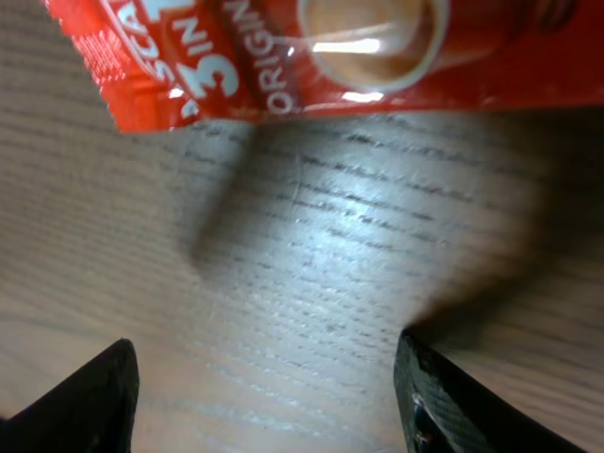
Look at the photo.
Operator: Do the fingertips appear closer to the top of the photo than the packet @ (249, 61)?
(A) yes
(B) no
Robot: B
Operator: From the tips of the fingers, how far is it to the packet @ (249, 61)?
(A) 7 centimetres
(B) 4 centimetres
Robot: A
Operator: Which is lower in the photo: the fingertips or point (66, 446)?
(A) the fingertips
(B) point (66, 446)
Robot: B
